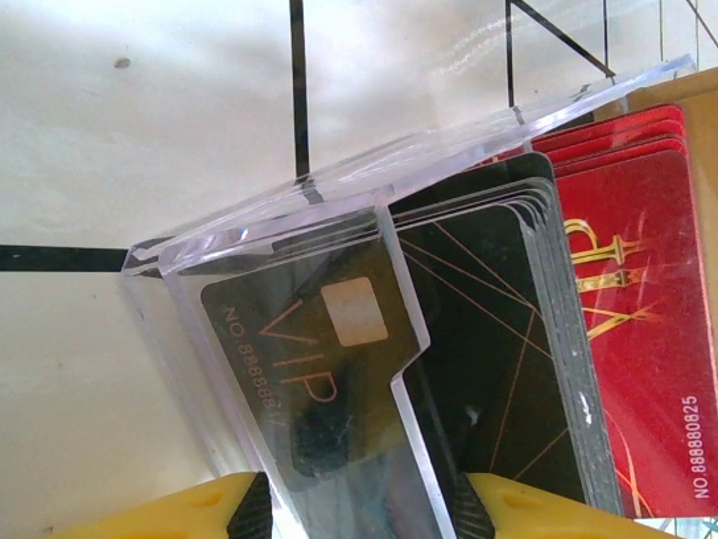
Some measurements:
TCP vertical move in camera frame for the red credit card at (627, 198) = Up
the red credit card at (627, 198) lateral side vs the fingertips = Right
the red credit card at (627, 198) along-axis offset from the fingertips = 3 cm
